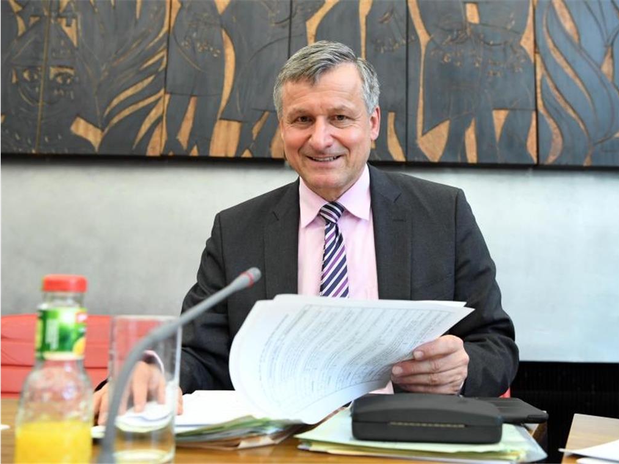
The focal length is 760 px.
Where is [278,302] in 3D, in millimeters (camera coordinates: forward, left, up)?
(896, 36, -84)

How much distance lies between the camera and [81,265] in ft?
8.87

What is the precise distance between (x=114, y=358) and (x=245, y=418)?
22 centimetres

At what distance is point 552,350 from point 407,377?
62.1 inches

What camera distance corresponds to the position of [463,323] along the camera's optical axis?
1660 mm

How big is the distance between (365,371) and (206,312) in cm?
62

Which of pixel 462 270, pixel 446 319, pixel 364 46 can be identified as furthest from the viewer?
pixel 364 46

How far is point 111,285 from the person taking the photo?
2.69 meters

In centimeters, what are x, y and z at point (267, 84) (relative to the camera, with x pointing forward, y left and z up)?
(264, 15, 52)

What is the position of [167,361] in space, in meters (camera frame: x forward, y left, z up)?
(0.88, 0.16, -0.15)

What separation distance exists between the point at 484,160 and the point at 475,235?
881 mm

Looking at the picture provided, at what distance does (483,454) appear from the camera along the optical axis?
93cm

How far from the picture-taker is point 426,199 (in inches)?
72.6

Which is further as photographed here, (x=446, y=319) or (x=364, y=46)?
(x=364, y=46)

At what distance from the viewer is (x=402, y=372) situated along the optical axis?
121 cm

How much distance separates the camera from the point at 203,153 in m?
2.63

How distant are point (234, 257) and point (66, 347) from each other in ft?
3.48

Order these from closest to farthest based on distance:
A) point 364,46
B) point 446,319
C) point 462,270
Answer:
point 446,319 < point 462,270 < point 364,46

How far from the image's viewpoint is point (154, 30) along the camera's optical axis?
8.78 ft

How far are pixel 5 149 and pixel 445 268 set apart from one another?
170 centimetres

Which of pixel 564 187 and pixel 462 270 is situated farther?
pixel 564 187

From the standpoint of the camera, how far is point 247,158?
8.68ft
